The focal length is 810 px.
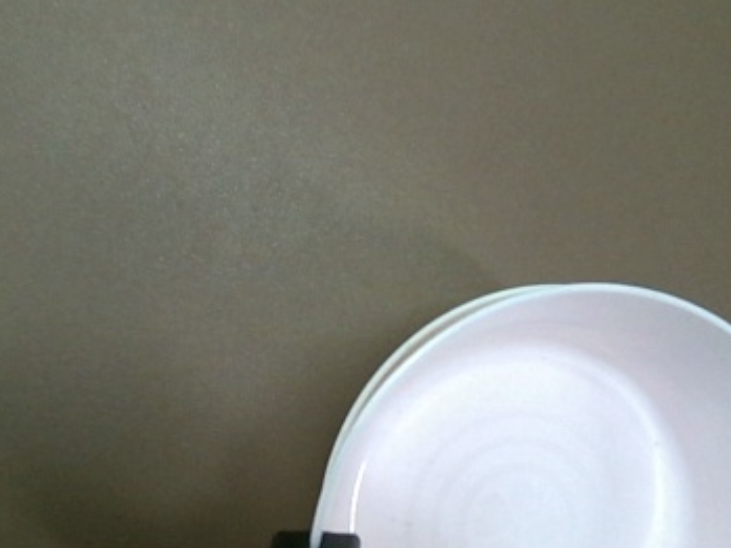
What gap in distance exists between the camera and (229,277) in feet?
0.741

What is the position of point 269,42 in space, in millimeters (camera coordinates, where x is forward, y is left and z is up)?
(231, 27, 66)

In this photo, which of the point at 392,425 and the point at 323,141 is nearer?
the point at 392,425

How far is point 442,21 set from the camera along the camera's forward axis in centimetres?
24.2

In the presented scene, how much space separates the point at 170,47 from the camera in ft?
0.739

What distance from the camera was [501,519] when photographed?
0.686ft

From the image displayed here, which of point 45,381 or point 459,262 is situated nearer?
point 45,381

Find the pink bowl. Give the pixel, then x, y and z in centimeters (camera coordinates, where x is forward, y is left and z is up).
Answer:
[591,517], at (21.0, -5.9, -6.3)

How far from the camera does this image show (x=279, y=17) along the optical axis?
0.232m

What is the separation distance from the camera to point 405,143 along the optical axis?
0.238 meters

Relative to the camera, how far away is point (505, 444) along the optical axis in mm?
209

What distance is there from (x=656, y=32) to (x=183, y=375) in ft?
0.589

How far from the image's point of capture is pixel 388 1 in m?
0.238

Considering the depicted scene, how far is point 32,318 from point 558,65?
0.169 metres

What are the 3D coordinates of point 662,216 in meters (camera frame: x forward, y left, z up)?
(0.254, -0.093, 0.018)

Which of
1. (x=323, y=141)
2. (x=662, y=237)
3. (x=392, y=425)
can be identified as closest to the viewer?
(x=392, y=425)

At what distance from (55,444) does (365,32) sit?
144 millimetres

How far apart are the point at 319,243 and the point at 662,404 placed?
10.1cm
